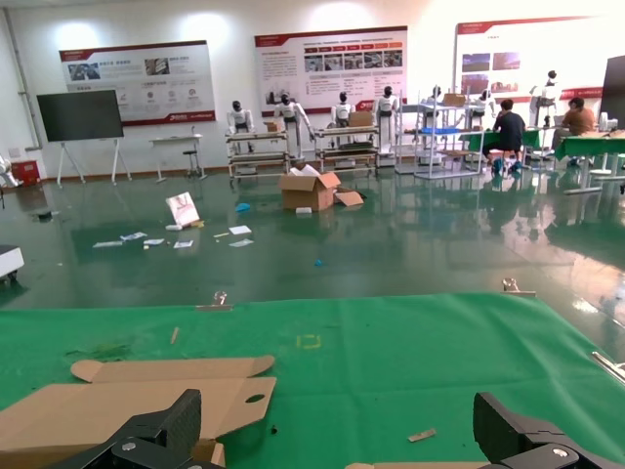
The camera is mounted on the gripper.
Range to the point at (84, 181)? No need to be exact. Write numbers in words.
Six hundred eighty-three centimetres

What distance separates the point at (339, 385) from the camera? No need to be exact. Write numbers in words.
Fifty-two centimetres

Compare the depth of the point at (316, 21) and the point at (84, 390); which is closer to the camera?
The point at (84, 390)

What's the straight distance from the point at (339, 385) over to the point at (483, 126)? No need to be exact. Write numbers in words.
Six hundred thirty-eight centimetres

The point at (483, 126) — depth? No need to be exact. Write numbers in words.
Five hundred ninety-nine centimetres

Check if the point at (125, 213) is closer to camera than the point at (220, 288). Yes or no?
No

